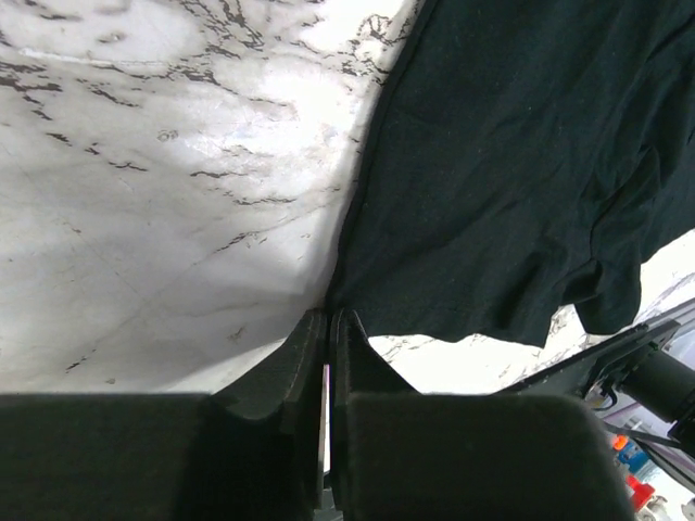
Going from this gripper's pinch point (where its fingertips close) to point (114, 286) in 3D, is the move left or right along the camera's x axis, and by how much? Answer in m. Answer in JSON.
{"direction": "left", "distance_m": 0.052}

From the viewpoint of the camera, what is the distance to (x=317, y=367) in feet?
0.34

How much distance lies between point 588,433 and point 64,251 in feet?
0.34

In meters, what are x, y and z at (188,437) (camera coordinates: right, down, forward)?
(-0.013, 0.013, 0.033)

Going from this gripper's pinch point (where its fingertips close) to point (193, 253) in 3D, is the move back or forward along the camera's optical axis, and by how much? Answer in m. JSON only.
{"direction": "back", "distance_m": 0.037}

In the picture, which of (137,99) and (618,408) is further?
(618,408)

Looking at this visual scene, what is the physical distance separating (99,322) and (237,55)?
0.242 feet

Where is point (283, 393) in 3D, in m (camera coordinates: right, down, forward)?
(-0.012, 0.023, 0.077)

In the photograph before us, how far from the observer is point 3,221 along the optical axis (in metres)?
0.09

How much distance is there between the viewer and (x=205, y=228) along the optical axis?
0.362ft

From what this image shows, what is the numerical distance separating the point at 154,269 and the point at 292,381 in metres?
0.05

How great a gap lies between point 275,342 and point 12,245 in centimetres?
8.1

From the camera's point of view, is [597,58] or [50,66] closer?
[50,66]

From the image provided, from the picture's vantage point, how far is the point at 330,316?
0.15 m

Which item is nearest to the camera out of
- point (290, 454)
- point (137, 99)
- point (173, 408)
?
point (173, 408)

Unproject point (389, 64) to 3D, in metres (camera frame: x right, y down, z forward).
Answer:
(0.010, -0.054, 0.115)

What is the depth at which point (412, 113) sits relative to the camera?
0.13 m

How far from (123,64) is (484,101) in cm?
10.4

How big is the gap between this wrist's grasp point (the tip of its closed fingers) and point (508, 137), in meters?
0.09

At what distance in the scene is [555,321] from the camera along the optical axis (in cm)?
29.3

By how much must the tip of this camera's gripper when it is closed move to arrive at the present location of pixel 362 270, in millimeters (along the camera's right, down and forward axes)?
(11, -17, 0)

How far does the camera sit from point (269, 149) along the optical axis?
4.27 inches

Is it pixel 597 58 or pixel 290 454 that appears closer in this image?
pixel 290 454

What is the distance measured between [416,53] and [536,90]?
0.193 ft

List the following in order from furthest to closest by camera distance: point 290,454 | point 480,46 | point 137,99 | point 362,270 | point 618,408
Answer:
point 618,408
point 362,270
point 480,46
point 137,99
point 290,454

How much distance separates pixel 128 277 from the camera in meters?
0.11

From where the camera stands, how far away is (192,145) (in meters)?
0.10
